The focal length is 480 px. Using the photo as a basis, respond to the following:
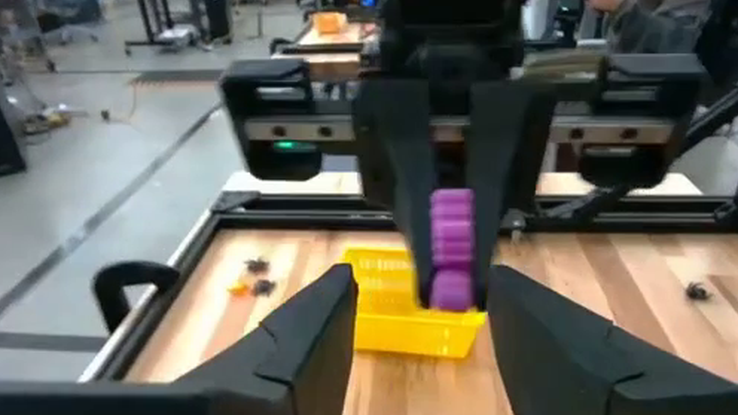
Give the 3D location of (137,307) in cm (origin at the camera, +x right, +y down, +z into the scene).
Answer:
(-25.7, 11.1, 54.2)

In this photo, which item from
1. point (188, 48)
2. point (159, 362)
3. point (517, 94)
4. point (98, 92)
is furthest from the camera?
point (188, 48)

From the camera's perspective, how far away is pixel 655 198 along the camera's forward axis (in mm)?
684

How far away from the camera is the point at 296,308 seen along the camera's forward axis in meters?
0.080

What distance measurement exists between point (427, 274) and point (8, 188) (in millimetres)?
3427

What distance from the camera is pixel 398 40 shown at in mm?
192

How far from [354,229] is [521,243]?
0.229 metres

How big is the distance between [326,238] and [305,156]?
45.8cm

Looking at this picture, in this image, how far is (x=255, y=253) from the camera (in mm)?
645

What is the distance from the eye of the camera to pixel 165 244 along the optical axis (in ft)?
7.390

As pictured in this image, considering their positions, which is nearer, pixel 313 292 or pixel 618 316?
pixel 313 292

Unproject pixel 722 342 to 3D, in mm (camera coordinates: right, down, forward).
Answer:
(358, 137, 473)

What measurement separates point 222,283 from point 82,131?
3.605 metres

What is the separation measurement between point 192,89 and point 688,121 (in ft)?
15.174

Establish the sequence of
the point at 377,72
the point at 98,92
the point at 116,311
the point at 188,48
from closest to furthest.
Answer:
1. the point at 377,72
2. the point at 116,311
3. the point at 98,92
4. the point at 188,48

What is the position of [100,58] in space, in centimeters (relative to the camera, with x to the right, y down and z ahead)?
(-292.8, -162.3, 530.5)

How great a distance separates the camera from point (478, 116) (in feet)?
0.554

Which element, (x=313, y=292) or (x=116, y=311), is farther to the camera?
(x=116, y=311)

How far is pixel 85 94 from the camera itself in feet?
14.246

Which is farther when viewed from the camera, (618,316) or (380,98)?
(618,316)

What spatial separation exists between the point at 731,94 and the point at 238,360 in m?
0.678

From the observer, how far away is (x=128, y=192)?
2.718 metres

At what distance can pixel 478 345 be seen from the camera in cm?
48.8
